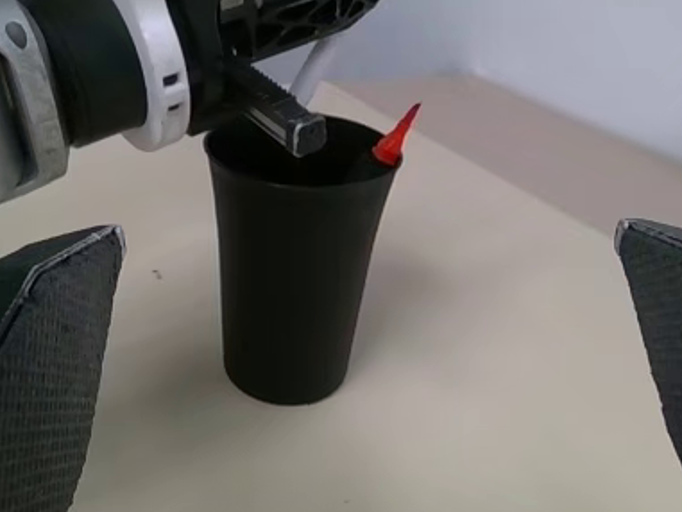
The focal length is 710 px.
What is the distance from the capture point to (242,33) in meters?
0.215

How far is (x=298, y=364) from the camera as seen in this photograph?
0.302 m

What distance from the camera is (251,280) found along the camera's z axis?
0.281 m

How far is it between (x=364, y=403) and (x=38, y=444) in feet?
0.836

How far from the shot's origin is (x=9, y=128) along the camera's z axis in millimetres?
176

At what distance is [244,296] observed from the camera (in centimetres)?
29.0

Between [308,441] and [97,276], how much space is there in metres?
0.220

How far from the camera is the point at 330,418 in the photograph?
0.310 metres

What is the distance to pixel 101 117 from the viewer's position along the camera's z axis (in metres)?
0.190

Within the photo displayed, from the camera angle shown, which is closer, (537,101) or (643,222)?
(643,222)

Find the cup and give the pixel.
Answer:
(292, 262)

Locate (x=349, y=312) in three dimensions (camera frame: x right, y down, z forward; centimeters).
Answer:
(0.4, 2.4, 30.4)

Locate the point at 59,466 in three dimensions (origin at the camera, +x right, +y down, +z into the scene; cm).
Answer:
(-3.1, 2.3, 7.8)

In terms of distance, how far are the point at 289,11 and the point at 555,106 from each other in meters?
0.548

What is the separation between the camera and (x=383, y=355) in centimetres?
34.8

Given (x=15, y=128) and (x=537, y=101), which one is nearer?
(x=15, y=128)

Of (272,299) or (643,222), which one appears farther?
(272,299)

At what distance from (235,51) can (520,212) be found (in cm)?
32.2
